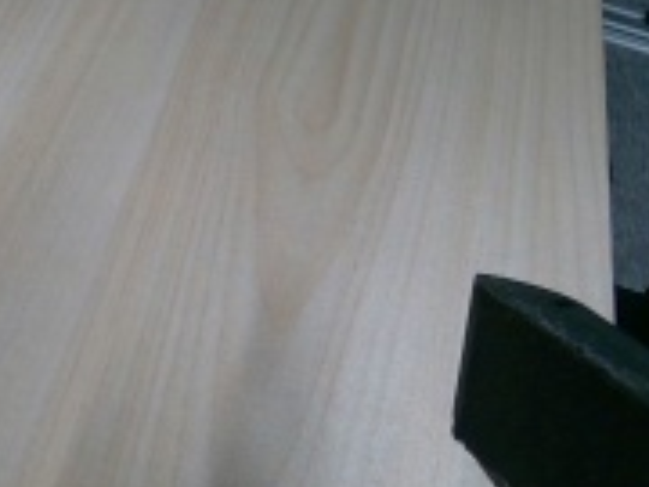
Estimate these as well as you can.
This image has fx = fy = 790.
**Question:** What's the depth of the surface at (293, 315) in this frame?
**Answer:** The camera is 15.8 cm from the surface at (293, 315).

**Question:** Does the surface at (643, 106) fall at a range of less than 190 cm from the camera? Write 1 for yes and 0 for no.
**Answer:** 1

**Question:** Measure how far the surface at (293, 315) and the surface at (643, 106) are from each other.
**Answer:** Approximately 123.5 cm.

